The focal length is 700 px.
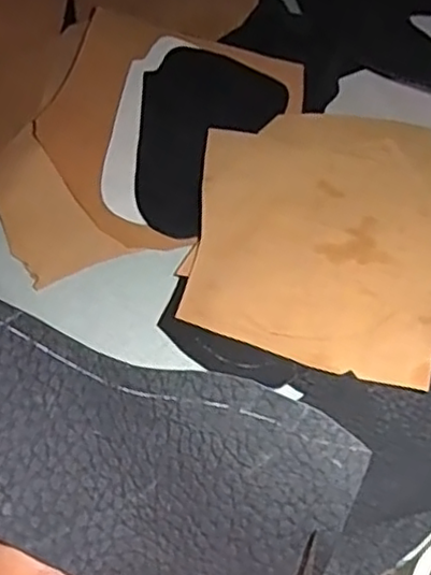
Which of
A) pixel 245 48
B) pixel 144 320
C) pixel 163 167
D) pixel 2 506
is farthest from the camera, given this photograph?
pixel 245 48

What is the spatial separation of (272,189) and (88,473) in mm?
272

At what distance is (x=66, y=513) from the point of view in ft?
0.731

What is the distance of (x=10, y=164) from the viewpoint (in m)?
0.464

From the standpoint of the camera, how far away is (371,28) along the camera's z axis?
0.577m

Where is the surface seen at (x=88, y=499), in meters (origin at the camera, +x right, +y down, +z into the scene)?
(-0.042, 0.070, 0.226)

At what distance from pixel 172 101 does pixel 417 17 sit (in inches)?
9.61

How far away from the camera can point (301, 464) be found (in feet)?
0.748

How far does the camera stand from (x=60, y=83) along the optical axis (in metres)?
0.485

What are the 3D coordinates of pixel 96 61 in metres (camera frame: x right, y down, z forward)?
(-0.082, -0.155, 0.488)

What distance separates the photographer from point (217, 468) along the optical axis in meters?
0.229

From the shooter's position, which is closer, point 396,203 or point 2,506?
point 2,506

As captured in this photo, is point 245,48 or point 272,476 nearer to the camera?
point 272,476

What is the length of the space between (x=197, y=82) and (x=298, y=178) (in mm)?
100

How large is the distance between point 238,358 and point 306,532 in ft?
0.602

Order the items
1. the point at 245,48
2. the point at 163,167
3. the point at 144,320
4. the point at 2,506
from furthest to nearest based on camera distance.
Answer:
the point at 245,48
the point at 163,167
the point at 144,320
the point at 2,506

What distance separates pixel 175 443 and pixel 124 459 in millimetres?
18

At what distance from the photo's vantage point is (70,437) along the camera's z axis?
229mm

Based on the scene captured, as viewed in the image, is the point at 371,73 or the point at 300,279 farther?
the point at 371,73

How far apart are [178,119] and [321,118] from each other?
0.100 metres

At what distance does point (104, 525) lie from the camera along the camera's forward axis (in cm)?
22.6

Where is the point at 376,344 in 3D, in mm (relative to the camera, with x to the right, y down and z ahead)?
(93, 33, 403)

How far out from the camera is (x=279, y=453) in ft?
0.748
